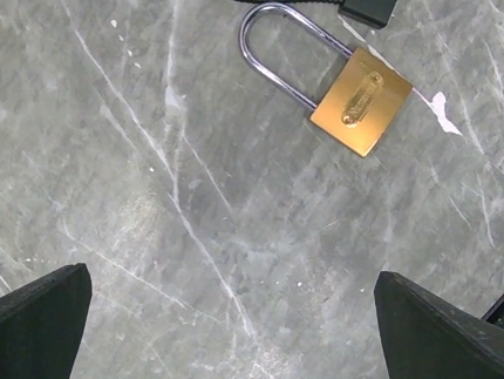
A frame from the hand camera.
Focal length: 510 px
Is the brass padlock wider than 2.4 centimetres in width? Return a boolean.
True

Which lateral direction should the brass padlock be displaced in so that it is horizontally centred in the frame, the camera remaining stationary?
Left

